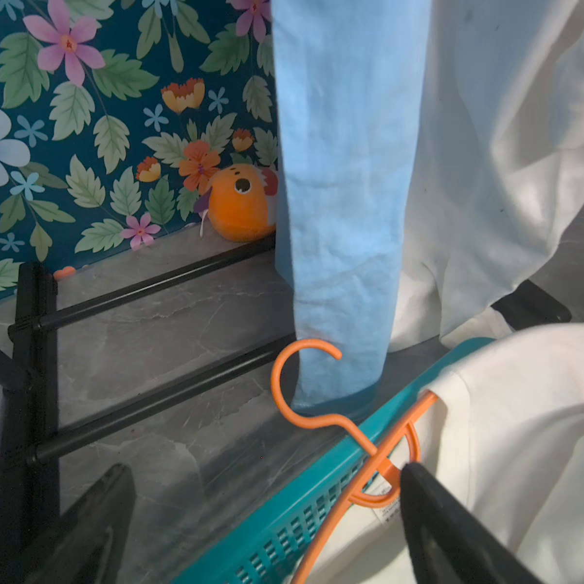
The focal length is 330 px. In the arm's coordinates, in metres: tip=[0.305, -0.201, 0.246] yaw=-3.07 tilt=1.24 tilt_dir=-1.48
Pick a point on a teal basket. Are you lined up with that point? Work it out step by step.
Teal basket: pixel (256, 556)
Where the gripper would land if it went straight down: (283, 556)
Gap right in the image ≈ -0.014 m
Gap up in the image ≈ -0.001 m
Image right, in the arm's axes = (cos(yaw), sin(yaw)) = (cos(-3.07), sin(-3.07)) = (-0.997, -0.072)
Image up, in the arm's axes = (-sin(yaw), cos(yaw)) = (0.072, -0.997)
Move = gap right × image right + gap up × image up = -0.014 × (-0.997, -0.072) + (-0.001) × (0.072, -0.997) = (0.014, 0.002) m
Goal = tip + move = (0.305, -0.201) + (0.014, 0.002) = (0.319, -0.199) m
Length of the move = √(0.014² + 0.002²) = 0.014 m
Lined up (within 0.02 m)? 0.014 < 0.02, so yes
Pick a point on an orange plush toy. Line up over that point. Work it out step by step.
Orange plush toy: pixel (237, 203)
Where the gripper would land if it went straight down: (283, 556)
Gap right in the image ≈ -0.053 m
Gap up in the image ≈ 0.360 m
Image right, in the arm's axes = (cos(yaw), sin(yaw)) = (cos(-3.07), sin(-3.07)) = (-0.997, -0.072)
Image up, in the arm's axes = (-sin(yaw), cos(yaw)) = (0.072, -0.997)
Move = gap right × image right + gap up × image up = -0.053 × (-0.997, -0.072) + 0.360 × (0.072, -0.997) = (0.079, -0.355) m
Goal = tip + move = (0.305, -0.201) + (0.079, -0.355) = (0.384, -0.556) m
Length of the move = √(0.079² + (-0.355)²) = 0.364 m
Lined up already (within 0.02 m)? 0.364 ≥ 0.02, so no
